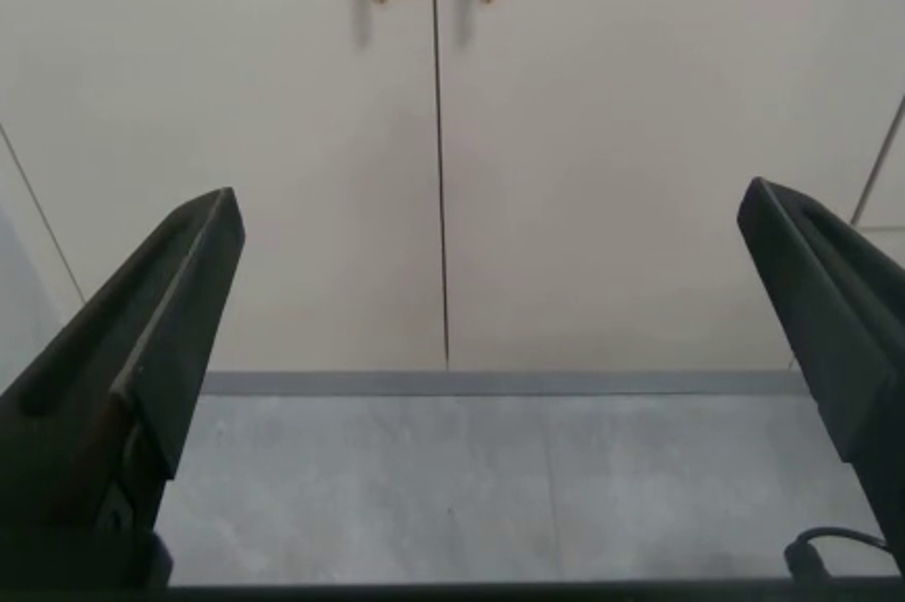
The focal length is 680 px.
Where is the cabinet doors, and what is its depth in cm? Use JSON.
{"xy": [654, 125], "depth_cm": 59.7}
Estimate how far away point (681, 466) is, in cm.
80.9
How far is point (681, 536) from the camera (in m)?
0.74
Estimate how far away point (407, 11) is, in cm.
53.7
